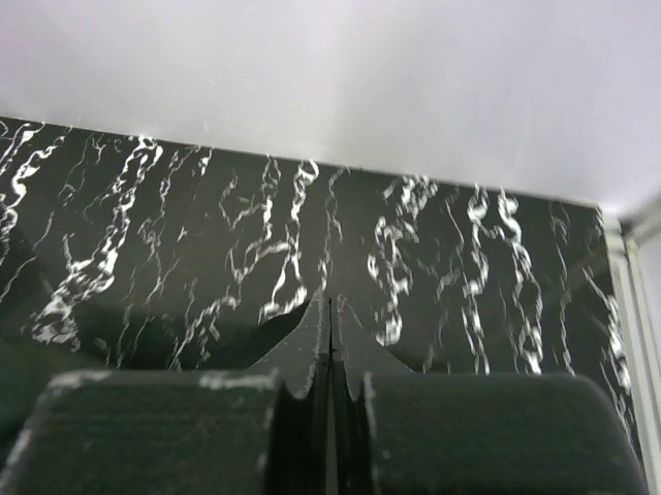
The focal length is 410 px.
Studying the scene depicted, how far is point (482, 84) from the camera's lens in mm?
386

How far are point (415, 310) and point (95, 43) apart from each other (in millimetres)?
437

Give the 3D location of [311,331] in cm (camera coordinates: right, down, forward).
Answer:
(-0.6, 2.1, 10.8)

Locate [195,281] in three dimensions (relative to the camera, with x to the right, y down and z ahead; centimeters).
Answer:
(-15.4, 3.2, 44.7)

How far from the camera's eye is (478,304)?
0.449m

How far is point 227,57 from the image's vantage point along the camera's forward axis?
403 mm

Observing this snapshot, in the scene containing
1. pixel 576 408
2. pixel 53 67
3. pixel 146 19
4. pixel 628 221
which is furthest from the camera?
pixel 628 221

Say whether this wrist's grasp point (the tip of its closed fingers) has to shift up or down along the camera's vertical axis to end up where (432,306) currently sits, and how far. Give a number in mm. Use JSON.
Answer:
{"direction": "down", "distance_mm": 41}

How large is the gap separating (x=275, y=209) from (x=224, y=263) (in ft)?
0.294

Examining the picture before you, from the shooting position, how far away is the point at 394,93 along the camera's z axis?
412 millimetres

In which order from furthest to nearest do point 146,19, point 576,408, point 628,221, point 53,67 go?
point 628,221, point 53,67, point 146,19, point 576,408

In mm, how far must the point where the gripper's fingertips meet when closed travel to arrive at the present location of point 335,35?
304

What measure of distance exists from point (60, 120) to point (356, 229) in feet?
1.382

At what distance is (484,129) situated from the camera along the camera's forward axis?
0.437m

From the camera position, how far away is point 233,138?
512 mm

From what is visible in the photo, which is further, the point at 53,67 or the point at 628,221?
the point at 628,221

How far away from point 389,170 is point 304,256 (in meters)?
0.163

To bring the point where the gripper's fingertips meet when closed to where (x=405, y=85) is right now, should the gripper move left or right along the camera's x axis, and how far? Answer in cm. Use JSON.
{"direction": "right", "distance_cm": 7.2}

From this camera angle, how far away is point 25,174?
0.501 meters

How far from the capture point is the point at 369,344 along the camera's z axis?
0.320 feet

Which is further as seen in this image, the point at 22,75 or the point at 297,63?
the point at 22,75

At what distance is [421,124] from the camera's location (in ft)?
1.457

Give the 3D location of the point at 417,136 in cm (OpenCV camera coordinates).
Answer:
(9.5, -13.2, 46.3)

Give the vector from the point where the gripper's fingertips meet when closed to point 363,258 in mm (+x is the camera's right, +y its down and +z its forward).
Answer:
(34, -12, 319)

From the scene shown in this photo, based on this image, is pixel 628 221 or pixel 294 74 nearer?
pixel 294 74

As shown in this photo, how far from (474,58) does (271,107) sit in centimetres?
22.0

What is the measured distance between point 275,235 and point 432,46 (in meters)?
0.256
